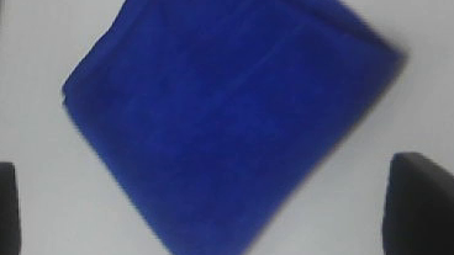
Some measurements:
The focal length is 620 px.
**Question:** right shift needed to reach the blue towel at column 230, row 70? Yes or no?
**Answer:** yes

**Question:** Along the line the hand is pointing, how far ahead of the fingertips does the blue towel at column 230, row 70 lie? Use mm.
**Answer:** 247 mm forward.

